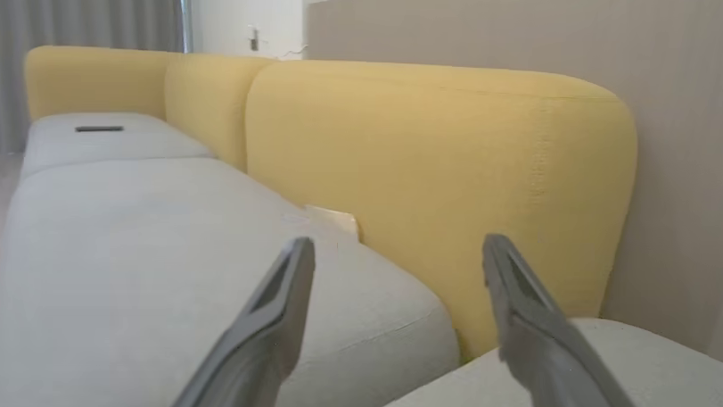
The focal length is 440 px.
Q: From this vantage point, how far off is the spot at pixel (435,58)?
A: Roughly 45.0 inches from the viewpoint.
Q: From this vantage point, how far off is the spot at pixel (406,20)?
A: Roughly 48.2 inches from the viewpoint.
Q: From this vantage point, how far off is the spot at pixel (54,275)?
A: Roughly 25.1 inches from the viewpoint.
Q: From this vantage point, how far off is the spot at pixel (71,308)?
A: Roughly 21.9 inches from the viewpoint.
Q: From this vantage point, how far off is the spot at pixel (325,374)?
A: Roughly 20.3 inches from the viewpoint.
Q: From this vantage point, how far off is the spot at pixel (510,341)?
A: Roughly 3.2 inches from the viewpoint.
